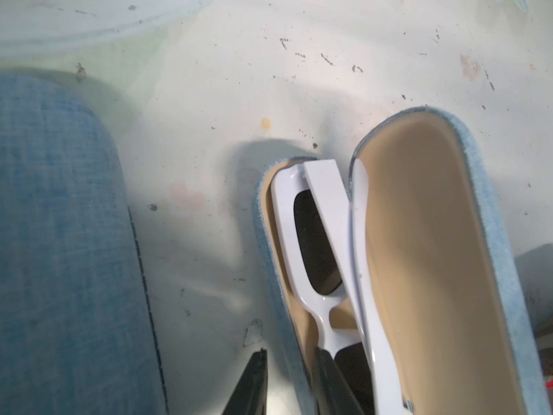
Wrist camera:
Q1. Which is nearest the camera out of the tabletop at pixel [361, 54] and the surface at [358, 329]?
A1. surface at [358, 329]

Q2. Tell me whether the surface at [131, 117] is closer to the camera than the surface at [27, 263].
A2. no

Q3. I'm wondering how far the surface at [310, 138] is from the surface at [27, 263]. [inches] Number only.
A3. 5.1

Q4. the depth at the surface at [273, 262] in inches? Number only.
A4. 4.0

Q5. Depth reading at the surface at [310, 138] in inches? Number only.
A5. 5.6

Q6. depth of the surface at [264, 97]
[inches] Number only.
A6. 5.4

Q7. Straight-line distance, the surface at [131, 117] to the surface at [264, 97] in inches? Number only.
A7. 2.7

